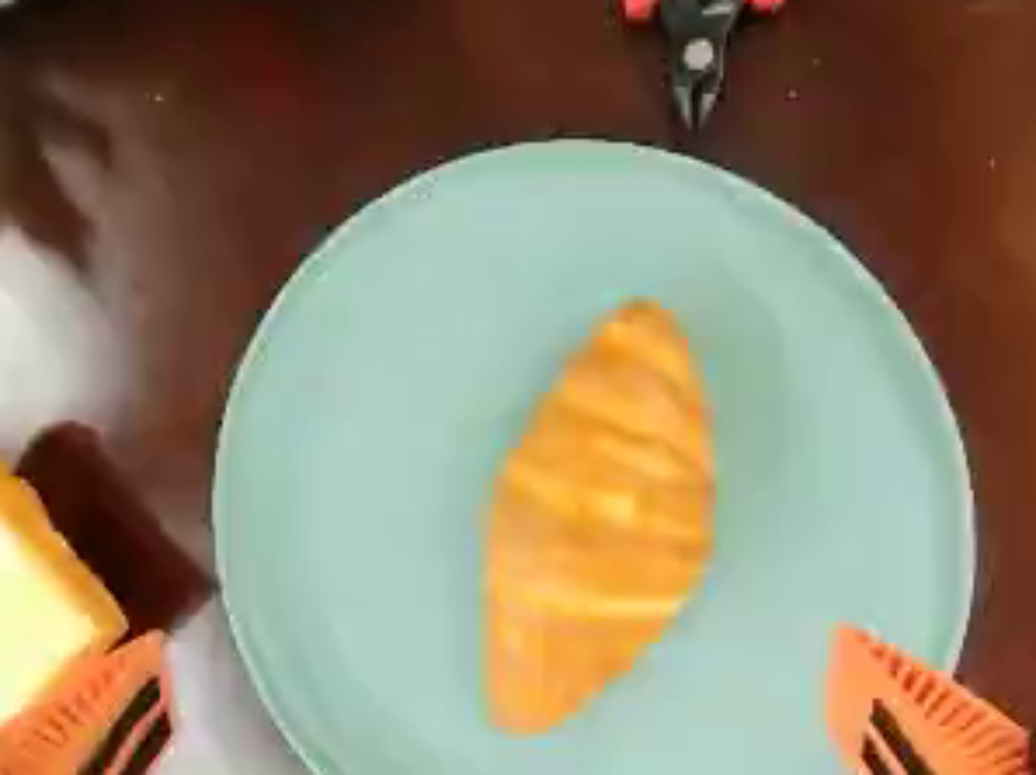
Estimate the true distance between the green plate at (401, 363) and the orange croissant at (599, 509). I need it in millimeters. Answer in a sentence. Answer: The 3D distance between the green plate at (401, 363) and the orange croissant at (599, 509) comes to 99 millimeters.
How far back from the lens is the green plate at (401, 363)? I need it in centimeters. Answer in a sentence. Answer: In camera coordinates, the green plate at (401, 363) has a depth of 29.5 centimeters.
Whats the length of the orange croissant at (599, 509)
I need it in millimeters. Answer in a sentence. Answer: The true length of the orange croissant at (599, 509), not its pixel size, is 111 millimeters.
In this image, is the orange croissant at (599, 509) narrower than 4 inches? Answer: yes
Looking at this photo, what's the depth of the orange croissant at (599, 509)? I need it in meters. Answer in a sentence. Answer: The camera sees the orange croissant at (599, 509) at a depth of 0.238 meters.
